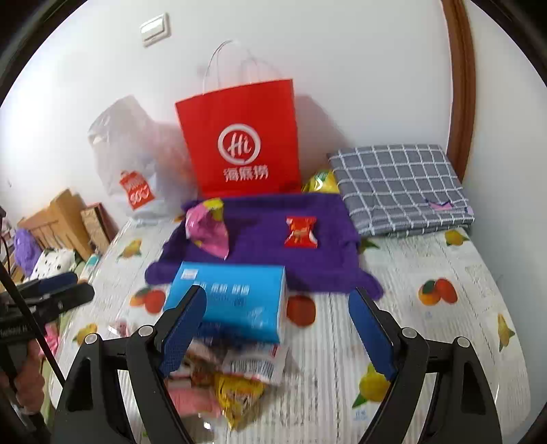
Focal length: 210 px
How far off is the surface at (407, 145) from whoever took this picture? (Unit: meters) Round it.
0.42
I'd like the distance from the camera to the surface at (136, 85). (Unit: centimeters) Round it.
37
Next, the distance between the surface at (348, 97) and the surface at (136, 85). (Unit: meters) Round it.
0.57
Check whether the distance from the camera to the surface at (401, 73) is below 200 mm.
No
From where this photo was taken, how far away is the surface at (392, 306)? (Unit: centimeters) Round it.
26
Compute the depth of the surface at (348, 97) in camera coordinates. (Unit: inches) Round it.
16
